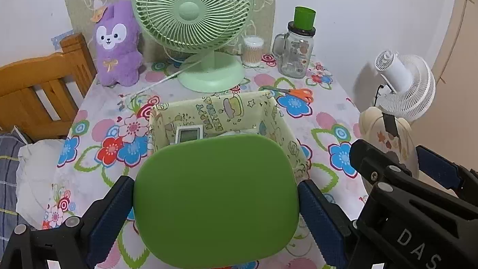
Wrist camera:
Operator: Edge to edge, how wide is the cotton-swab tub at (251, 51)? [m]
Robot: Approximately 0.059 m
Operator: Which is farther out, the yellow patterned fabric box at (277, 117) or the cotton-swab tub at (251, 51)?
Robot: The cotton-swab tub
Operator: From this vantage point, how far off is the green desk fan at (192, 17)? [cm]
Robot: Approximately 31.8 cm
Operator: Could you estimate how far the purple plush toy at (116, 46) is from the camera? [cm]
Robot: Approximately 45.1 cm
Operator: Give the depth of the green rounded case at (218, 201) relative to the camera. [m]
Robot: Approximately 0.104 m
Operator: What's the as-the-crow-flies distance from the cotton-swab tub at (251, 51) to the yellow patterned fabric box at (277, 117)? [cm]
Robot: Approximately 28.8 cm
